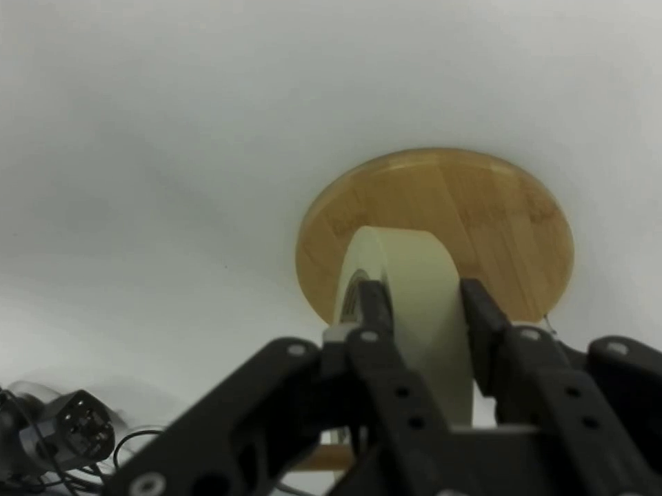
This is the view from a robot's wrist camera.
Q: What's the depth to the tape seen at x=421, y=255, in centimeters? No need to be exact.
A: 18 cm.
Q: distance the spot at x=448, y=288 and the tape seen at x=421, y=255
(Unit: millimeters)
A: 17 mm.
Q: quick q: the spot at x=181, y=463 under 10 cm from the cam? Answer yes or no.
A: Yes.
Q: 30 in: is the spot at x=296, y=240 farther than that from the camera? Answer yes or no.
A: No.
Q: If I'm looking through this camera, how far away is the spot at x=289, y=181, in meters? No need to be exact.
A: 0.29 m.
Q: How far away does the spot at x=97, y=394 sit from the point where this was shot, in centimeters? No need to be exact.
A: 47 cm.
